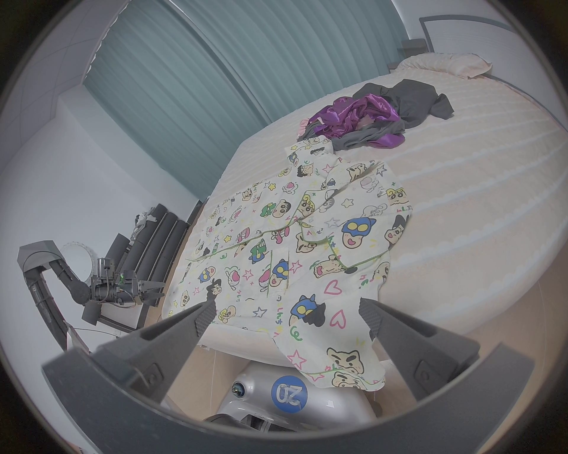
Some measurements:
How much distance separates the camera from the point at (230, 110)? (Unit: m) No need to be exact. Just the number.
1.33

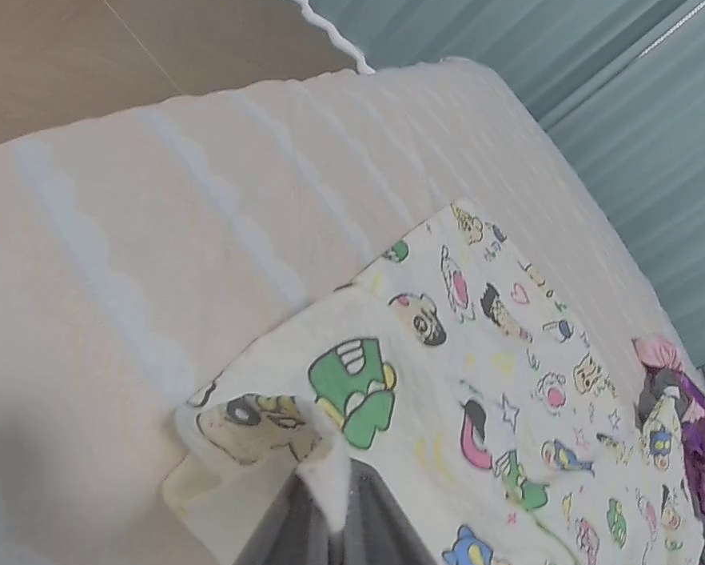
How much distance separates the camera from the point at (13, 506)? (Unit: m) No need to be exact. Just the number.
0.09

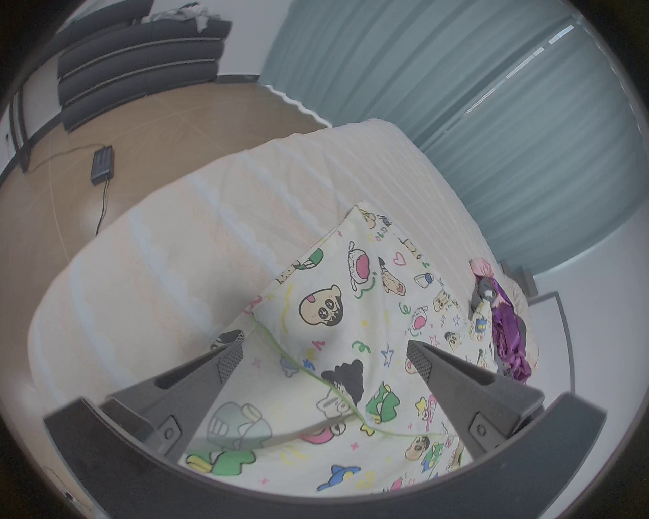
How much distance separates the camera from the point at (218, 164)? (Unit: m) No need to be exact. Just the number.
0.18

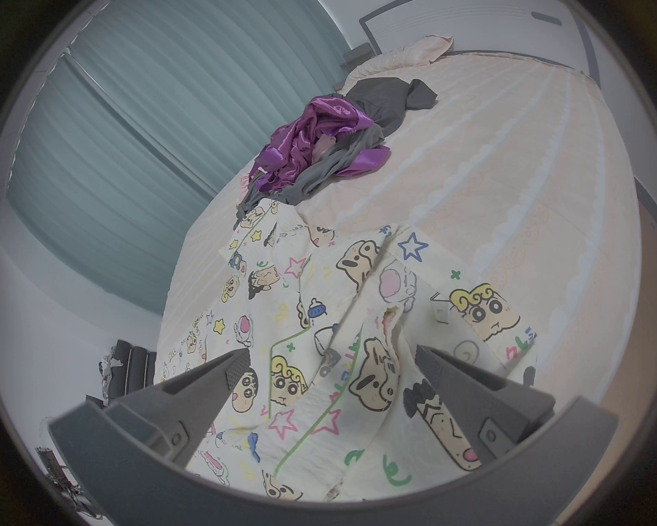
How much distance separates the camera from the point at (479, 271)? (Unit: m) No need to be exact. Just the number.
0.11

